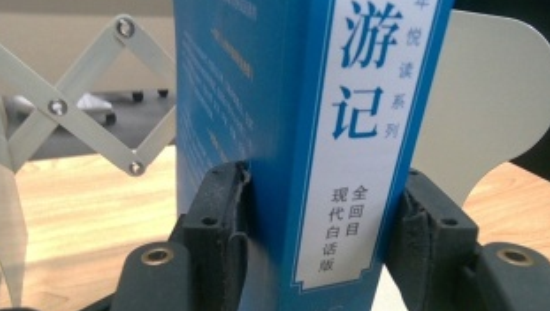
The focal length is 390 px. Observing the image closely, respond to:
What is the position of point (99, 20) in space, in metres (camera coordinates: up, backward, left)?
(0.447, -1.278, 0.580)

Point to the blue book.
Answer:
(294, 92)

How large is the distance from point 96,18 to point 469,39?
1.320m

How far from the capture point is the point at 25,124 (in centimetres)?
21.1

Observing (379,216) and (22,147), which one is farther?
(22,147)

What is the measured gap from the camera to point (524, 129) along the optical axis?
203 millimetres

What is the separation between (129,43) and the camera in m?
0.216

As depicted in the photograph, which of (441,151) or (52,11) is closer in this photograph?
(441,151)

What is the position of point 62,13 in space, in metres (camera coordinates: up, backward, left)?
(0.451, -1.223, 0.674)

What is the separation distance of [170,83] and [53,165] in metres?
0.188

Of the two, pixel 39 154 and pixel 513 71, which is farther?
pixel 39 154

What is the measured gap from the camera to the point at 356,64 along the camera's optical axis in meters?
0.064

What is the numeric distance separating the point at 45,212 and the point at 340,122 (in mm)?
295

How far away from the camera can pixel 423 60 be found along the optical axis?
0.068 m

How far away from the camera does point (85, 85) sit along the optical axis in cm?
21.7

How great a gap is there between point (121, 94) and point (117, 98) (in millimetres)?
41

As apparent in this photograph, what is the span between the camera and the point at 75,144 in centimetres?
172.4

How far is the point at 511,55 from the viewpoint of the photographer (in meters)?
0.202
